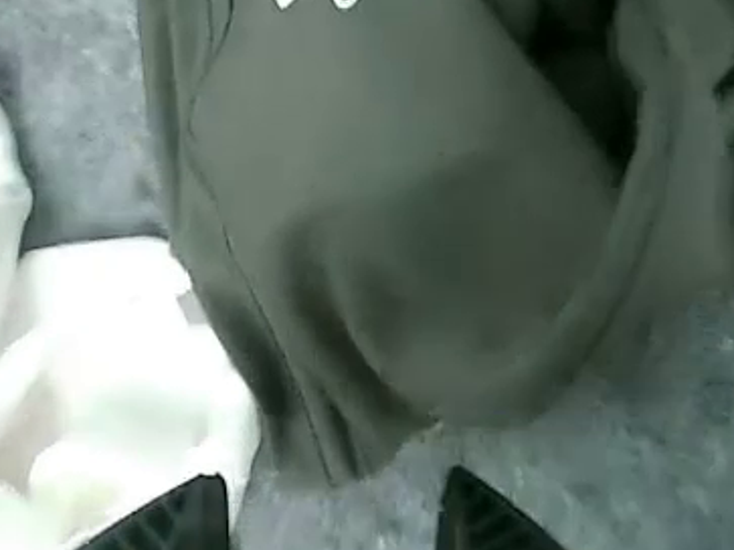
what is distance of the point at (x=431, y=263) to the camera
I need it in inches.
5.5 in.
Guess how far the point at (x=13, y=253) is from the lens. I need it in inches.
7.4 in.
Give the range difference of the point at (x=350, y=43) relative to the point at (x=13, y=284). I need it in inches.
-1.7 in.
